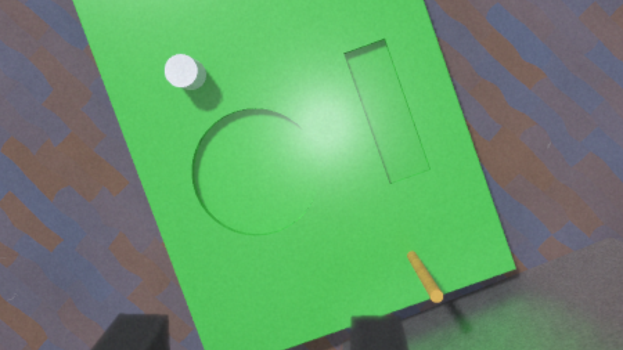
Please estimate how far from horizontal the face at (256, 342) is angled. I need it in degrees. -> 0
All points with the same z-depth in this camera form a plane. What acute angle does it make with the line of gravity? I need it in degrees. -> 85
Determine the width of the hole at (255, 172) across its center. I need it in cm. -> 5
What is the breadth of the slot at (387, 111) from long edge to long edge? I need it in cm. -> 2
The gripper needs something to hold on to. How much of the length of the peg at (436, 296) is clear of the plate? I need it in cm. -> 6
